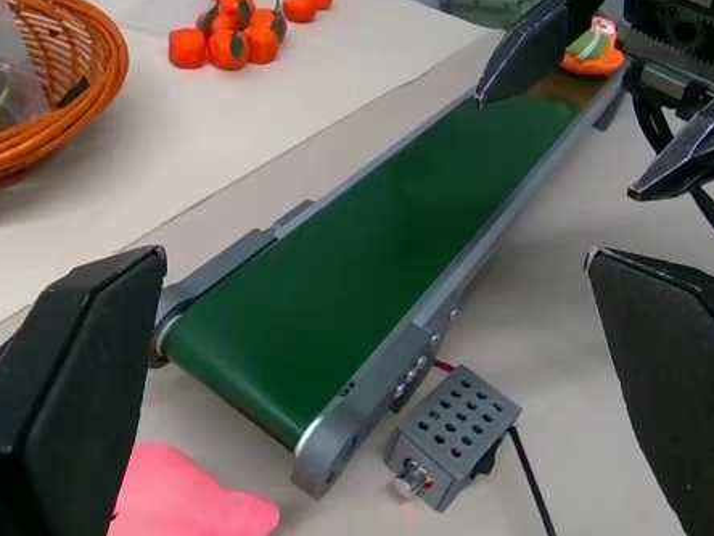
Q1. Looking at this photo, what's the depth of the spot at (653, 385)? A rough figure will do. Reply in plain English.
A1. It's roughly 88 millimetres from the lens.

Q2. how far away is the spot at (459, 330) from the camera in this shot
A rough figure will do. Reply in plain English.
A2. Depth: 396 millimetres.

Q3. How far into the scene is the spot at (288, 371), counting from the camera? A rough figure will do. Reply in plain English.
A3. Maybe 278 millimetres.

